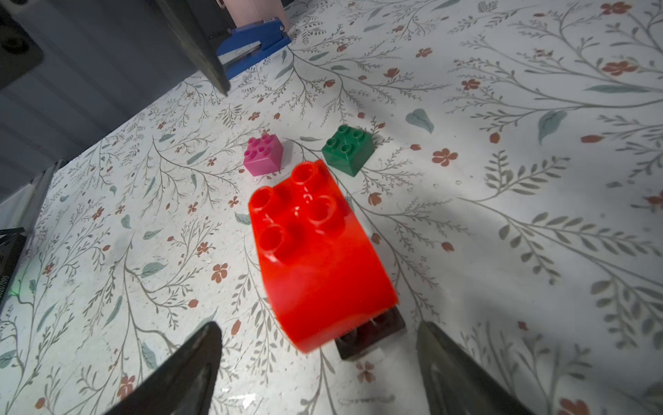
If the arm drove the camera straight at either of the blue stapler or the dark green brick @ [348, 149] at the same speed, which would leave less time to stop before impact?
the dark green brick

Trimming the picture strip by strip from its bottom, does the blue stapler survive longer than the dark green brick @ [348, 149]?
yes

